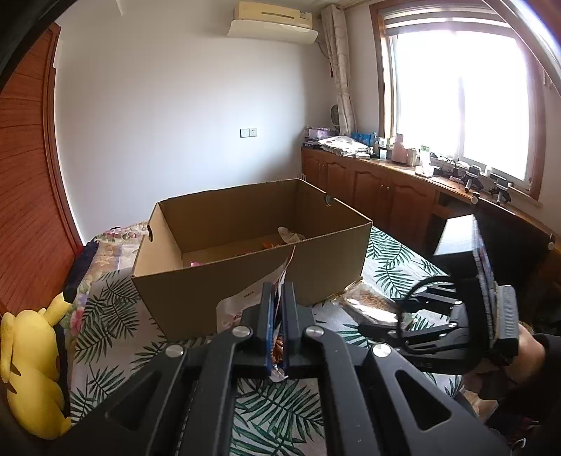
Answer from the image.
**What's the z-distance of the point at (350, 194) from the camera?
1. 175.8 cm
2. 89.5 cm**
1

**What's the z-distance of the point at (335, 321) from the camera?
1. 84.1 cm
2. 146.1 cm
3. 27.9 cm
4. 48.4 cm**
3

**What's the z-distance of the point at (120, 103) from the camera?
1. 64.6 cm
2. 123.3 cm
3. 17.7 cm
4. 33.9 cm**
2

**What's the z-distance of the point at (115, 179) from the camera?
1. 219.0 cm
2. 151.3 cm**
2

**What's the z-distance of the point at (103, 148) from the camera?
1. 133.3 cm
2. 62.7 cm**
1

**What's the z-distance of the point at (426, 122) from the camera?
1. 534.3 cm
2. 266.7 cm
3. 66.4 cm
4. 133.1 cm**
4

